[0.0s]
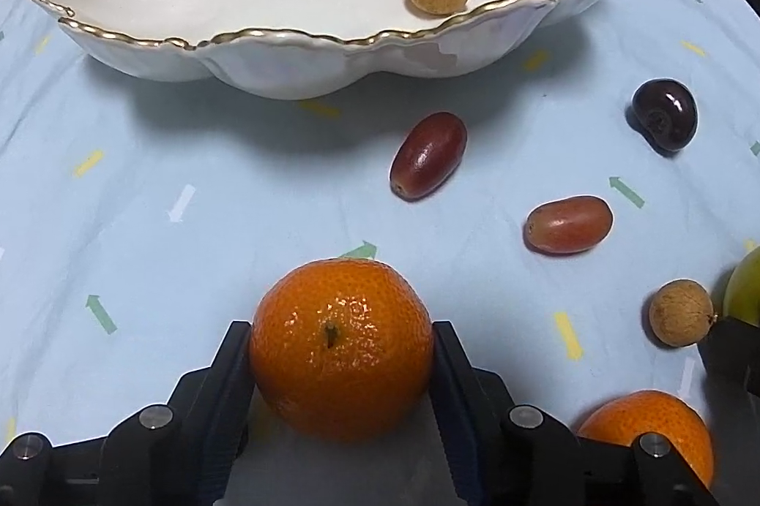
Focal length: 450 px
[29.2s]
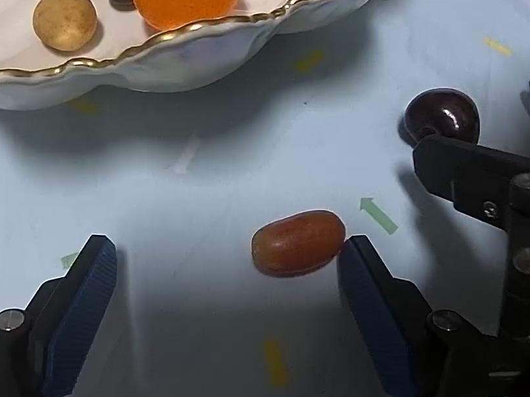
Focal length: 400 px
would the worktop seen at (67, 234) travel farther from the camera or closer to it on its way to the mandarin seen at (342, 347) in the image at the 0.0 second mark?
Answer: Closer.
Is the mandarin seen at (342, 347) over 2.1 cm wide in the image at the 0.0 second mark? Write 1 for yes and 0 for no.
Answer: 1
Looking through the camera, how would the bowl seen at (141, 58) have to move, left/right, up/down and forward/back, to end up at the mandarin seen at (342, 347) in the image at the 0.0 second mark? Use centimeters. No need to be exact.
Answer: Right: 6 cm, down: 8 cm, back: 3 cm.
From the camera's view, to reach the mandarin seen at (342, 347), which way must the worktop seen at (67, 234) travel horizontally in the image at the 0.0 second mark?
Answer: Right.
